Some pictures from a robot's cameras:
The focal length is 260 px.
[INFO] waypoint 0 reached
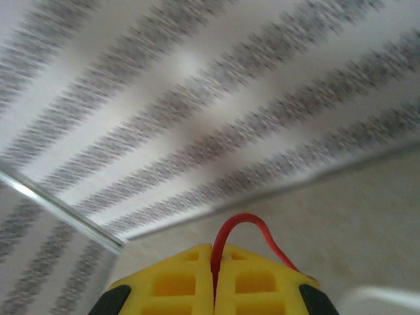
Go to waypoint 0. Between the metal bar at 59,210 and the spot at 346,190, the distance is 35.4 inches.
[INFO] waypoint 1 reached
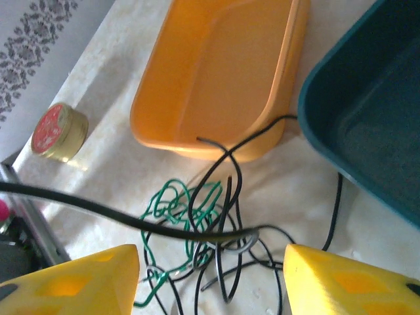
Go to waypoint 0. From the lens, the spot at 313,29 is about 16.8 inches away.
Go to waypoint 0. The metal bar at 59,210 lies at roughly 35.3 inches from the camera.
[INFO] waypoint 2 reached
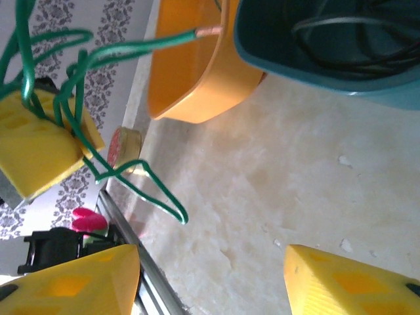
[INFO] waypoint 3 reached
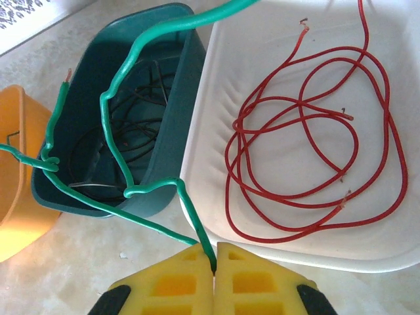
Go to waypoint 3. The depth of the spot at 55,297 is 11.1 inches.
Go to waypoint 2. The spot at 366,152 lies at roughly 6.3 inches from the camera.
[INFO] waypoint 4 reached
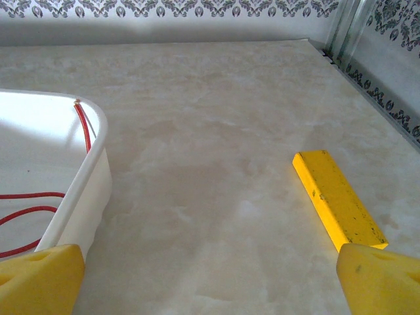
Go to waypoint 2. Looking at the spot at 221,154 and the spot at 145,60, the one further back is the spot at 145,60.
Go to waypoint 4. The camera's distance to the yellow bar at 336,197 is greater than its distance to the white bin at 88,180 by 1.8 inches.
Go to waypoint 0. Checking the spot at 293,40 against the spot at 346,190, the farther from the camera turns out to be the spot at 346,190.
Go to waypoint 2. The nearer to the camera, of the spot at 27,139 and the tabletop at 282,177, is the spot at 27,139.
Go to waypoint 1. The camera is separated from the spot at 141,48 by 17.3 inches.
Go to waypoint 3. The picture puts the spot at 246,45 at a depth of 10.9 inches.
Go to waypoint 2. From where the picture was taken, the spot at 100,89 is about 27.6 inches away.
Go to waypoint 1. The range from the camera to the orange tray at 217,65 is 12.7 inches.
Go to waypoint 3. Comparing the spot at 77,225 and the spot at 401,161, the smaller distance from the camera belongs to the spot at 401,161.
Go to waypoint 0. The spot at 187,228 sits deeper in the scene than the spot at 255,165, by 6.5 inches.
